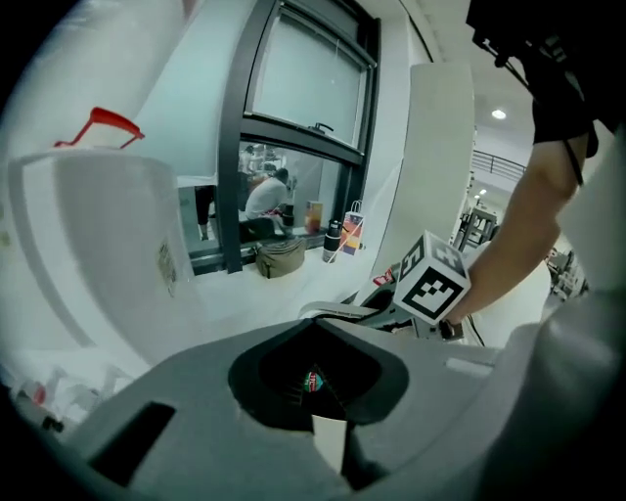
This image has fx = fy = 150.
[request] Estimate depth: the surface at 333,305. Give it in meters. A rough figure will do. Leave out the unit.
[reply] 0.27
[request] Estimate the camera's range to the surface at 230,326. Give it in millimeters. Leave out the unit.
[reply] 455
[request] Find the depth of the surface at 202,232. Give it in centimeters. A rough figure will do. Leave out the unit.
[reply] 67
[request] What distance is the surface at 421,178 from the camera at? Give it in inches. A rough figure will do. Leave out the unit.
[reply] 29
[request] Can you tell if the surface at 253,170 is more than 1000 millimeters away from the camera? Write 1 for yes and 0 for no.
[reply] 0
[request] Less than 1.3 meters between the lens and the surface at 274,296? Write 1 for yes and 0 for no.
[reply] 1
